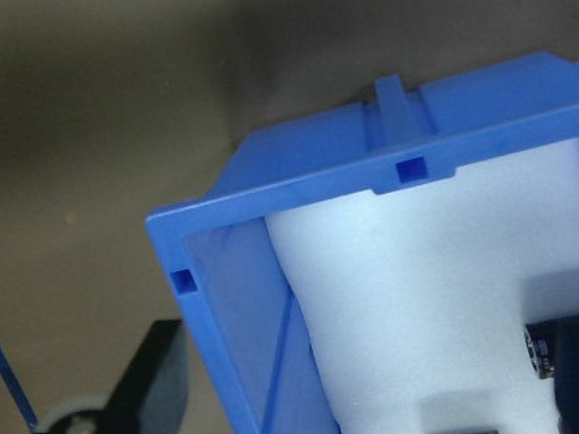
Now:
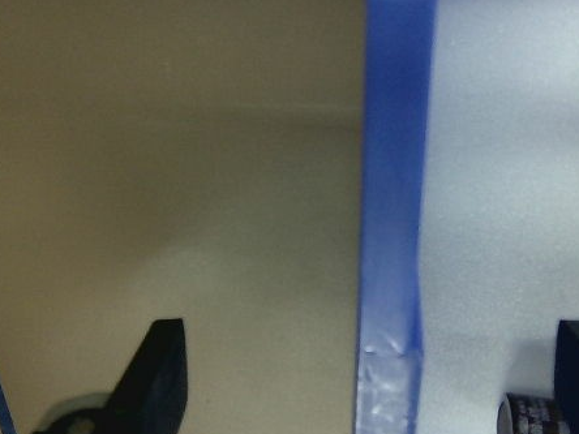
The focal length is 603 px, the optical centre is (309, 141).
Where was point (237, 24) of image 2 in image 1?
hidden
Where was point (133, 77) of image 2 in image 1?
[123, 294]
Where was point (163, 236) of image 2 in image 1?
hidden
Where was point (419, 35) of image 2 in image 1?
[201, 307]
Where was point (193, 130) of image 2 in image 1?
[170, 317]
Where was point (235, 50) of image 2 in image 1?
hidden
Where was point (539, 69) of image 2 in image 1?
[357, 230]
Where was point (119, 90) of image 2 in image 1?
[117, 305]
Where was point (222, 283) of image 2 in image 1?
[221, 413]
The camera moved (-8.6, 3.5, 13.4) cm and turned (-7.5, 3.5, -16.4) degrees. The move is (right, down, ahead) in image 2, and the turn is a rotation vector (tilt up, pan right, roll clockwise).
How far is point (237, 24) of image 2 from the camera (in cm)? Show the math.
Same point in image 1: hidden, so can't triangulate
Depth ≈ 24.1 cm
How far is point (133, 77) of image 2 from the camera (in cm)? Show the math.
Same point in image 1: (123, 294)
Lens distortion: small
Without the rotation = (123, 294) rotated by (7.5, -3.5, 16.4) degrees = (61, 152)
Parallax in y = 152 - 77 = 75 px
Pixels from centre = 152 - 141 = 11 px
Depth = (focal length · move down - pixels from centre · move ahead) / parallax = (603 · 3.5 - 11 · 13.4) / 75 = (2110.5 - 147.4) / 75 = 1963.1 / 75 = 26.2 cm
